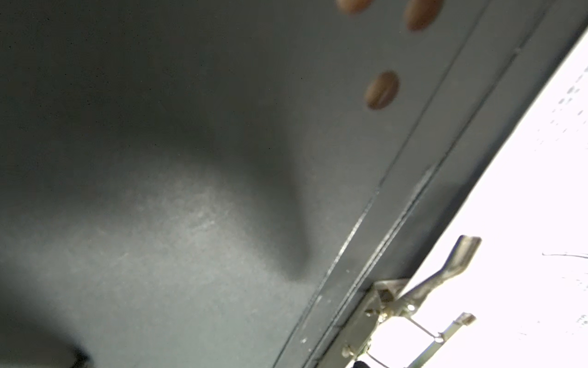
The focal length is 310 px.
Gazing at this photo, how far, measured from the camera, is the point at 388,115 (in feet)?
0.251

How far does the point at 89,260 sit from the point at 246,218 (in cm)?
3.7

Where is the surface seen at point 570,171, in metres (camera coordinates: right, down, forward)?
(0.092, -0.003, 0.128)

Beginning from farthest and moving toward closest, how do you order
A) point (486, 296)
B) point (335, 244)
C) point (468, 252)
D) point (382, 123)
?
point (486, 296)
point (468, 252)
point (335, 244)
point (382, 123)

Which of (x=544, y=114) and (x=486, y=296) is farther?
(x=486, y=296)

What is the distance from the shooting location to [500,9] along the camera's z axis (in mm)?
74

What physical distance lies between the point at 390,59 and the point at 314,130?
0.019 metres

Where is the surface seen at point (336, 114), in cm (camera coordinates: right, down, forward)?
(0.8, -1.4, 7.0)

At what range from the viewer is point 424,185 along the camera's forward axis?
0.327ft

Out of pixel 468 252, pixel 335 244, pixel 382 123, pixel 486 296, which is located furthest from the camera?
pixel 486 296

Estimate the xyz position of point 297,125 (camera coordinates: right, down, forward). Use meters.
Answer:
(0.000, -0.011, 0.067)

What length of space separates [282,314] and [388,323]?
55mm

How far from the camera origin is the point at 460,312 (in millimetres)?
163

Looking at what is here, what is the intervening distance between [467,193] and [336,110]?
66 mm

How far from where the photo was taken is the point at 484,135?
0.323 feet

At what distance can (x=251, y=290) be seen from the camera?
0.092 m

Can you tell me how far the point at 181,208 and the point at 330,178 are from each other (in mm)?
37

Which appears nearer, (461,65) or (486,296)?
(461,65)

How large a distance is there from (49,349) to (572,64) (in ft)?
0.492

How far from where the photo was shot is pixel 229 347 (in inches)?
4.18

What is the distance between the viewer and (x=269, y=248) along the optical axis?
8.5 cm

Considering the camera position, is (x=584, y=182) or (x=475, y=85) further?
(x=584, y=182)

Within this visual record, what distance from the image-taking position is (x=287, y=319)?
112 millimetres
